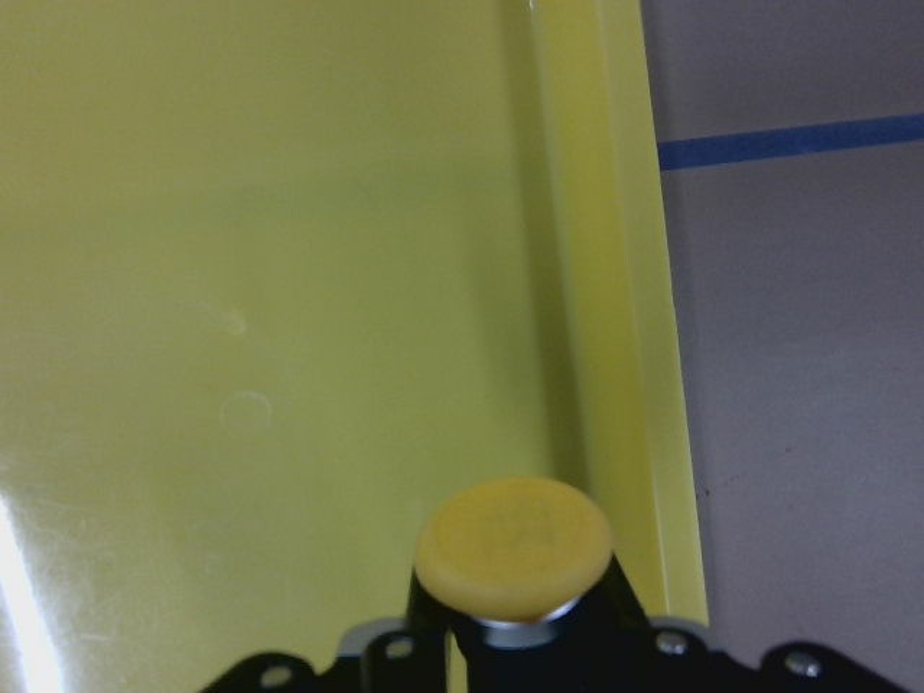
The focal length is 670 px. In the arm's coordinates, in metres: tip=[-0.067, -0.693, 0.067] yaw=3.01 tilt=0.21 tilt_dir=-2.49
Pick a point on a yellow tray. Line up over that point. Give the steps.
Yellow tray: at (335, 275)
Where the gripper would land: (514, 588)
Offset right in the picture ≈ -0.043 m
Offset up in the picture ≈ 0.084 m
Picture right, in the arm's axes = (cos(yaw), sin(yaw)) = (cos(3.01), sin(3.01)) = (-0.991, 0.131)
Picture up, in the arm's axes = (-sin(yaw), cos(yaw)) = (-0.131, -0.991)
Move = offset right × picture right + offset up × picture up = -0.043 × (-0.991, 0.131) + 0.084 × (-0.131, -0.991) = (0.032, -0.089) m
Target = tip + move = (-0.067, -0.693) + (0.032, -0.089) = (-0.035, -0.782) m
Distance to move = √(0.032² + (-0.089)²) = 0.095 m
Lined up already (within 0.02 m)? 0.095 ≥ 0.02, so no
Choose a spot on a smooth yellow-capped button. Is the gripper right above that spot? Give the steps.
Smooth yellow-capped button: at (514, 547)
Where the gripper would land: (514, 588)
Offset right in the picture ≈ -0.005 m
Offset up in the picture ≈ 0.016 m
Picture right, in the arm's axes = (cos(yaw), sin(yaw)) = (cos(3.01), sin(3.01)) = (-0.991, 0.131)
Picture up, in the arm's axes = (-sin(yaw), cos(yaw)) = (-0.131, -0.991)
Move = offset right × picture right + offset up × picture up = -0.005 × (-0.991, 0.131) + 0.016 × (-0.131, -0.991) = (0.003, -0.017) m
Target = tip + move = (-0.067, -0.693) + (0.003, -0.017) = (-0.064, -0.710) m
Distance to move = √(0.003² + (-0.017)²) = 0.017 m
Lined up (within 0.02 m)? 0.017 < 0.02, so yes
